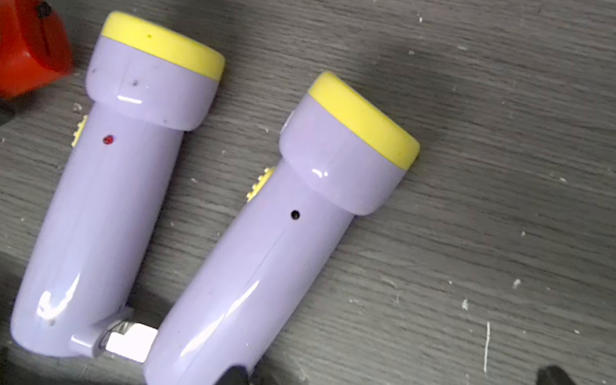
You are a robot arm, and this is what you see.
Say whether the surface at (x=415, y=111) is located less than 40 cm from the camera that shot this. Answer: yep
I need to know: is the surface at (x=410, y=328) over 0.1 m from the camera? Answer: yep
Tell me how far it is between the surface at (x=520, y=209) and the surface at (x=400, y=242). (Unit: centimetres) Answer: ~5.0 cm
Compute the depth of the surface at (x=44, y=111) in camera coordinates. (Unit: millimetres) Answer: ~255 mm
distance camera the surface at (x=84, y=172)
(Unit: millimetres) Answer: ~195 mm
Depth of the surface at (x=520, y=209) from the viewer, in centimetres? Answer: ~17.6 cm
